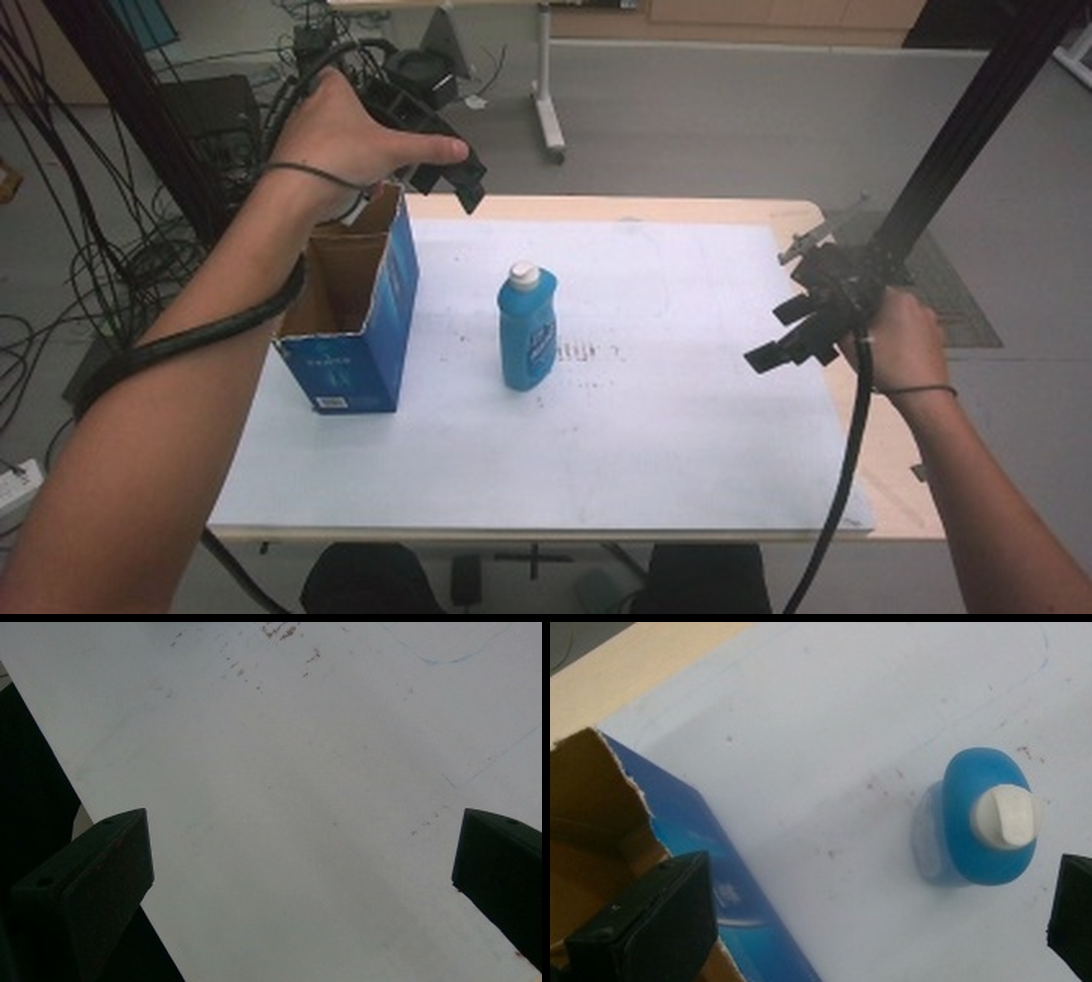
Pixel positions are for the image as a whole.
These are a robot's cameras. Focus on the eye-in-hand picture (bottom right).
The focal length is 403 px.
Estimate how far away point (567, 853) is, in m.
0.313
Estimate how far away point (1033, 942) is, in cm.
37.7
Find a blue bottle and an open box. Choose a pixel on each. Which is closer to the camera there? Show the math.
Blue bottle: at (983, 831), depth ≈ 20.0 cm
Open box: at (571, 848), depth ≈ 32.1 cm
Comparison: 20.0 < 32.1
Closer to the camera: blue bottle
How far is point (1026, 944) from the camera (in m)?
0.378
